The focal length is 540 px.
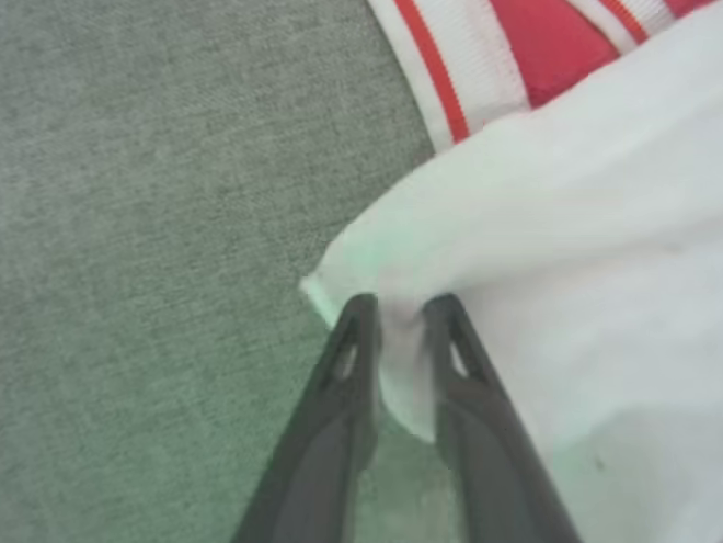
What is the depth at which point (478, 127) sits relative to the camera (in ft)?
0.37

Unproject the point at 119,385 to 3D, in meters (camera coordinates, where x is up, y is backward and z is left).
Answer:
(-0.024, -0.120, 0.051)

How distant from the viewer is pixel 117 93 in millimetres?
117

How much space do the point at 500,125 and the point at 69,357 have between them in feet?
0.34

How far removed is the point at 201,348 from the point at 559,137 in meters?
0.09

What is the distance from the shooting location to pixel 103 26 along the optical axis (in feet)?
0.38

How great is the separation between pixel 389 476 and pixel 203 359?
0.05m

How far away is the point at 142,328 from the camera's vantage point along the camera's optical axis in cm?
11.9

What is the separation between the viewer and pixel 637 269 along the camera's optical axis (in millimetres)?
107

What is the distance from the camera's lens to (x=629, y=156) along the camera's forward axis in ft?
0.34

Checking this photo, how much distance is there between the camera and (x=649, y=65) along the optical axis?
10.2cm

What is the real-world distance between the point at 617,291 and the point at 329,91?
0.243 ft

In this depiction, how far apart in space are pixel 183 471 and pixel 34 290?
0.164 feet

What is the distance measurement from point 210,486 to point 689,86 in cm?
13.2

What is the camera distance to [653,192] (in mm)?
104

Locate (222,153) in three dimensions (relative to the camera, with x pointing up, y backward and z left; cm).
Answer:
(2.5, -11.6, 2.9)

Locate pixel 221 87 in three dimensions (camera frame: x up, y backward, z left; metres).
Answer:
(0.039, -0.116, 0.029)

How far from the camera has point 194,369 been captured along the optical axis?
119 millimetres
